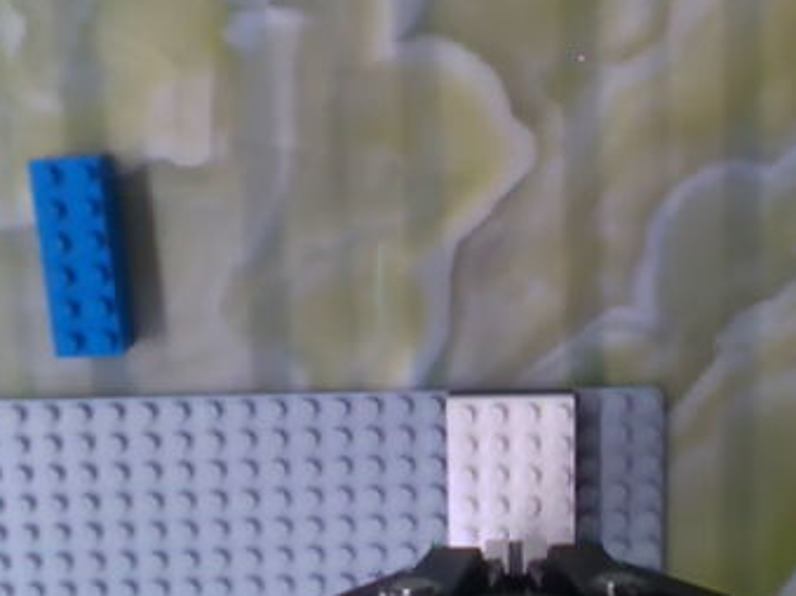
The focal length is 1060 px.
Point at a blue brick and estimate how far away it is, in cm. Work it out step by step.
Pixel: (76, 205)
Endpoints: (70, 157), (98, 355)
Span in the image = √((98 − 70)² + (355 − 157)²) = 200 px
Real span ≈ 4.7 cm
Depth = focal length × real span ÷ span in the image = 1060 × 4.7 ÷ 200 = 24.9 cm
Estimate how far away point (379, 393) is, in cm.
26.8
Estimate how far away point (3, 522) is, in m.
0.27
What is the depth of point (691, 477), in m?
0.28
